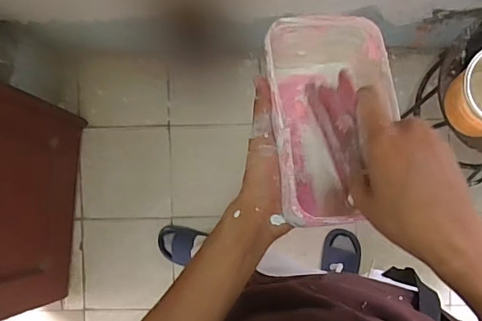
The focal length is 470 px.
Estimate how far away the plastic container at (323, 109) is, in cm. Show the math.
Endpoints: (323, 15), (349, 226)
Actual size ≈ 20.5 cm
Apparent size = √((349 − 323)² + (226 − 15)²) = 213 px
Distance from the camera = focal length × actual size / apparent size = 470 × 20.5 / 213 = 45.2 cm
